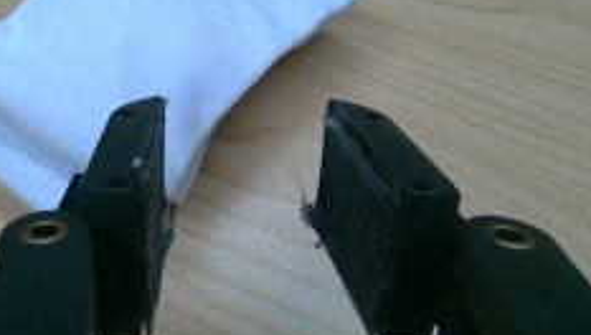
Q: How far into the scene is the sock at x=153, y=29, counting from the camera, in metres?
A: 0.15 m
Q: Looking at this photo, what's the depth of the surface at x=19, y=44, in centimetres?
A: 15 cm
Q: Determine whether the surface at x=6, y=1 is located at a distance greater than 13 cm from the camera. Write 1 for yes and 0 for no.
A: 1
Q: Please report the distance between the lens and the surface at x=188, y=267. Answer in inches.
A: 6 in
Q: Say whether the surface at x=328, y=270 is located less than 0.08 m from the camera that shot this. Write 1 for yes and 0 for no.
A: 0
